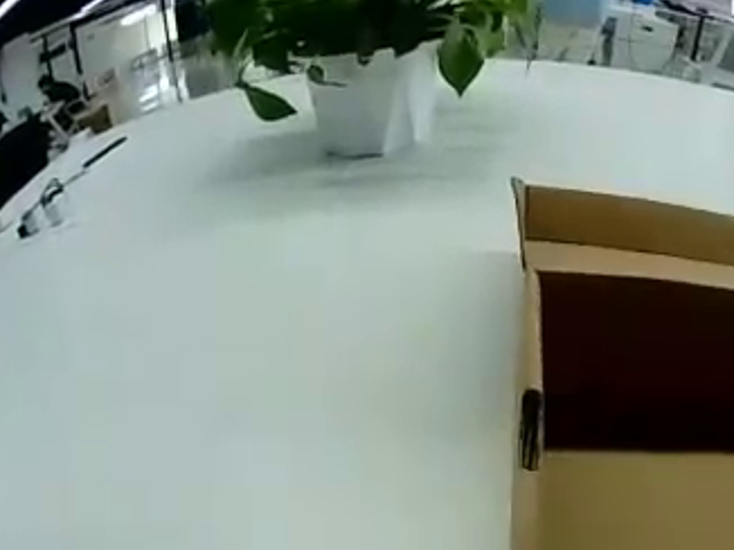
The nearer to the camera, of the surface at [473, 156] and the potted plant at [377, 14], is the potted plant at [377, 14].
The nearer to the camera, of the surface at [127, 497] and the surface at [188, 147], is the surface at [127, 497].
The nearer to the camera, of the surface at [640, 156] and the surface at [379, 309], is the surface at [379, 309].
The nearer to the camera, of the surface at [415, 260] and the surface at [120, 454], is the surface at [120, 454].
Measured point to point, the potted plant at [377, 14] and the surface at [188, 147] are 0.46 meters apart.
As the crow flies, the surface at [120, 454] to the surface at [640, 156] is 0.57 meters.
